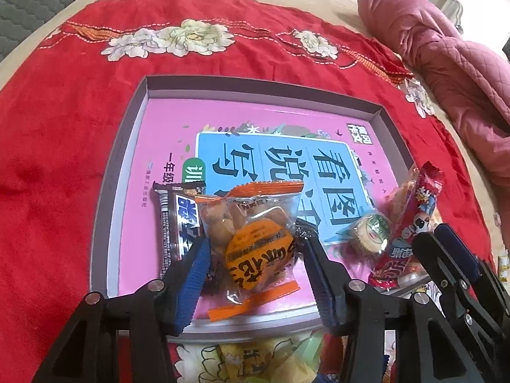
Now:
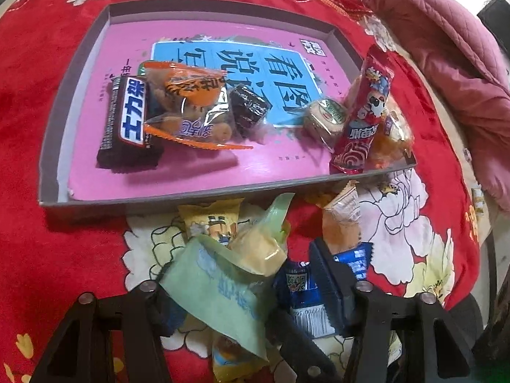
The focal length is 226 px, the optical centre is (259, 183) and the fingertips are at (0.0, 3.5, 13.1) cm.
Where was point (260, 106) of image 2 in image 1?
[311, 232]
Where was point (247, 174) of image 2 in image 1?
[290, 298]
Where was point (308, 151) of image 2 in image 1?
[350, 268]
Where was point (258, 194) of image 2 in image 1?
[302, 328]
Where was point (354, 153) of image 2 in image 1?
[393, 270]
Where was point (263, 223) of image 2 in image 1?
[298, 353]
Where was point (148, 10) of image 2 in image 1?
[189, 87]
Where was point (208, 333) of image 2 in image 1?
out of view
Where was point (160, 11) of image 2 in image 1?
[203, 90]
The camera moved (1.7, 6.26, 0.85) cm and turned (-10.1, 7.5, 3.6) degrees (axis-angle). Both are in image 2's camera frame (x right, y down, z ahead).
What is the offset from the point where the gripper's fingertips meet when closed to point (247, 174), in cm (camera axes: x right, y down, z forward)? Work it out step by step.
Same point in image 1: (290, 298)
Lens distortion: too large to triangulate
Estimated depth ≈ 15.7 cm
Right of the camera = (x − centre x) × depth / focal length = (247 − 259) × 15.7 / 226 = -0.8 cm
Down from the camera = (y − centre y) × depth / focal length = (174 − 183) × 15.7 / 226 = -0.6 cm
From the fingertips = (right, down, depth) − fingertips = (-0.8, -0.6, 15.7) − (0.0, 3.5, 13.1) = (-0.8, -4.1, 2.6) cm
Would closing now pinch that exact spot? no
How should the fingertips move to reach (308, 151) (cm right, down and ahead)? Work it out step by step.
Same point in image 1: (350, 268)
Lens distortion: too large to triangulate
Estimated depth ≈ 18.2 cm
Right of the camera = (x − centre x) × depth / focal length = (308 − 259) × 18.2 / 226 = 3.9 cm
Down from the camera = (y − centre y) × depth / focal length = (151 − 183) × 18.2 / 226 = -2.6 cm
From the fingertips = (right, down, depth) − fingertips = (3.9, -2.6, 18.2) − (0.0, 3.5, 13.1) = (3.9, -6.1, 5.1) cm
Would closing now pinch that exact spot? no
